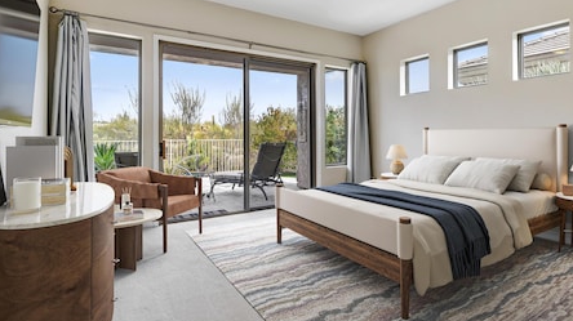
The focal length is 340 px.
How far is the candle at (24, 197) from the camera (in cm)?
146.2
